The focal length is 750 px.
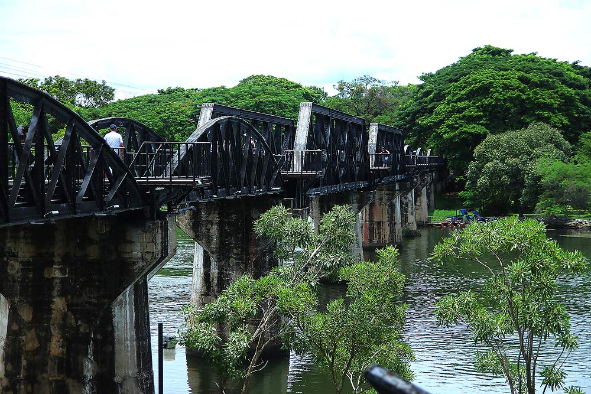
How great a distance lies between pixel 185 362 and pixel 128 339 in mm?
9823

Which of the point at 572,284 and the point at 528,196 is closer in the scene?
the point at 572,284

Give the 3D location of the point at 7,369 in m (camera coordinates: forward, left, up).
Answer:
(21.45, 8.21, -4.92)

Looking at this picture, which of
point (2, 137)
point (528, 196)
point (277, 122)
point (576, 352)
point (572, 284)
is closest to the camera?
point (2, 137)

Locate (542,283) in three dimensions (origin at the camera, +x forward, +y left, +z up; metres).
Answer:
(16.41, -5.39, -1.88)

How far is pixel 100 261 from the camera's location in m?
21.4

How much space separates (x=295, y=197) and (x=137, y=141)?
8.30m

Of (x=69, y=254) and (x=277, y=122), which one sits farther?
(x=277, y=122)

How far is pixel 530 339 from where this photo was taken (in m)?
16.1

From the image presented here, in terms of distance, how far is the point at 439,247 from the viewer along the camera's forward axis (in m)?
17.9

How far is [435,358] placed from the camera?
2984 centimetres

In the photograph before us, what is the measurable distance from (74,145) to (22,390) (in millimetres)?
8648

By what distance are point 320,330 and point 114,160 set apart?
6.59 meters

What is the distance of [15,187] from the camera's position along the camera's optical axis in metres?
14.3

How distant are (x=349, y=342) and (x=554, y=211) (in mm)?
53944

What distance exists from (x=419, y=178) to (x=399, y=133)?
10.6 meters

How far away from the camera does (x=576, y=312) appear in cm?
3631

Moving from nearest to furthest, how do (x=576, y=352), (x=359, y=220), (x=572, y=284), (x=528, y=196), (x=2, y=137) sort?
(x=2, y=137) < (x=576, y=352) < (x=572, y=284) < (x=359, y=220) < (x=528, y=196)

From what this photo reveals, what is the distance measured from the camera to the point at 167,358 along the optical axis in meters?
31.3

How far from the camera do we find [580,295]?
132 feet

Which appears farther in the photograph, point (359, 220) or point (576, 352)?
point (359, 220)

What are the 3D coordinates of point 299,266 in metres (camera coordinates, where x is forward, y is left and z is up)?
(20.69, -0.12, -1.90)

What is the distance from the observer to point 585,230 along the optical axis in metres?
68.3
